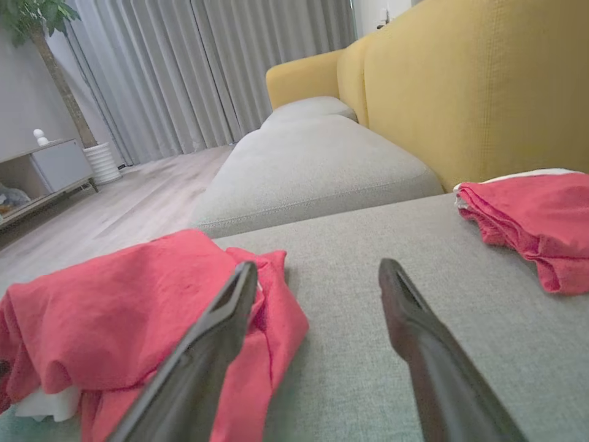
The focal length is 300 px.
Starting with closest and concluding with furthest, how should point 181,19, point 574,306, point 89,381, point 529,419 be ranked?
point 529,419 → point 89,381 → point 574,306 → point 181,19

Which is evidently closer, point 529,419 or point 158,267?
point 529,419

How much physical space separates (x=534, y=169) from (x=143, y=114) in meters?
3.911

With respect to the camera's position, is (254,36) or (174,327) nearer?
(174,327)

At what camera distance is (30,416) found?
7.80 inches

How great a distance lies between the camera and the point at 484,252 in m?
0.264

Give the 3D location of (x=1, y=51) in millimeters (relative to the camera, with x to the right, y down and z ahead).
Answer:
(-2389, -1385, 2577)

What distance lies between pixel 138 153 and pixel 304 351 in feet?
13.485

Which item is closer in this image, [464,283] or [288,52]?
[464,283]

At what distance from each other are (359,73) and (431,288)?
1.534 metres

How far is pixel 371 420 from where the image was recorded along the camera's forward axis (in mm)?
157

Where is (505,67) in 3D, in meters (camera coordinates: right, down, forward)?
(0.324, -0.237, 0.457)

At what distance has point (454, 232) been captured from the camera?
0.307m

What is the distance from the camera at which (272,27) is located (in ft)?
10.617

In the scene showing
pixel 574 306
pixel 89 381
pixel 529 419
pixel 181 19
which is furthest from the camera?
pixel 181 19

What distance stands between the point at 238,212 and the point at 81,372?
1.559ft

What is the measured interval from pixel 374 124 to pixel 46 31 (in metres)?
3.243

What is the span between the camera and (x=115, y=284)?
20.0 centimetres

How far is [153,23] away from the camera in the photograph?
325.4 centimetres

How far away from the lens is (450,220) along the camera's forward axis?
0.335 metres

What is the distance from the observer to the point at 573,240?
0.207 metres

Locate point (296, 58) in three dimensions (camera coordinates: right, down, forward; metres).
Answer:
(0.027, -1.711, 3.333)

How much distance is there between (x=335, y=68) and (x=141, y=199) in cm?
182.3
